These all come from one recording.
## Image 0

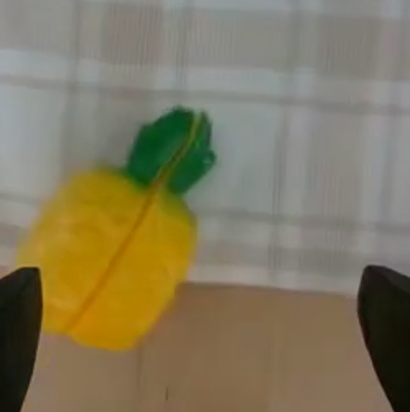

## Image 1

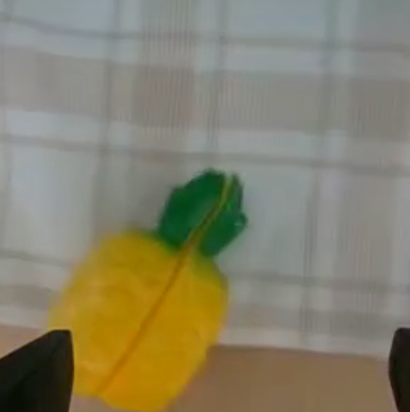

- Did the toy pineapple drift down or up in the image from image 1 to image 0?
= up
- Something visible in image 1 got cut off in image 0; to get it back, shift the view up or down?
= up
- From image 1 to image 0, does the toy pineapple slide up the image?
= yes
